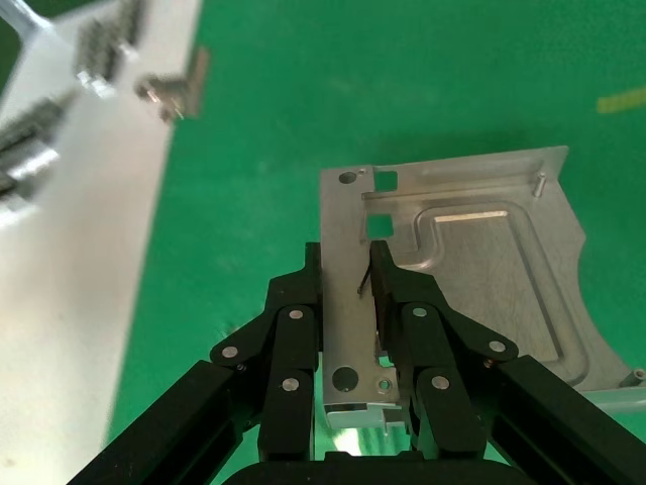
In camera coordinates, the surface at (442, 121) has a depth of 266 mm.
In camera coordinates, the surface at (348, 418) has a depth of 135 mm.
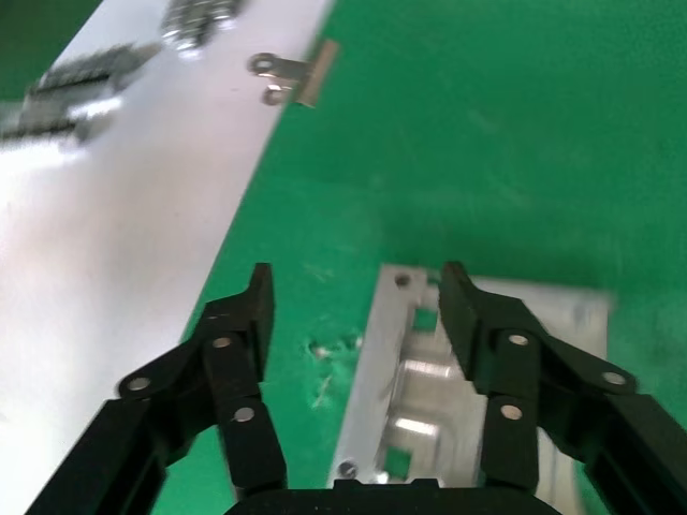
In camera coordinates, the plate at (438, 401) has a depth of 212 mm.
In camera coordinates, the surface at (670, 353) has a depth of 209 mm.
